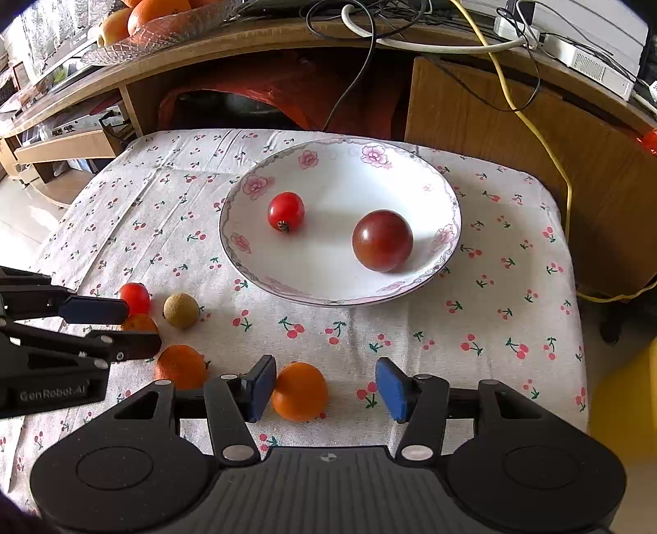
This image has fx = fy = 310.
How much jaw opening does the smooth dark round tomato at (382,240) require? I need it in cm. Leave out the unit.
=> 4.0
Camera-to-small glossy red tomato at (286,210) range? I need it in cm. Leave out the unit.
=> 22.4
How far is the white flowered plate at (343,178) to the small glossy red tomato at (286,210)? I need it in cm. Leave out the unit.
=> 7.9
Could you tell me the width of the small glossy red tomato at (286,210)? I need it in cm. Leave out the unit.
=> 2.8
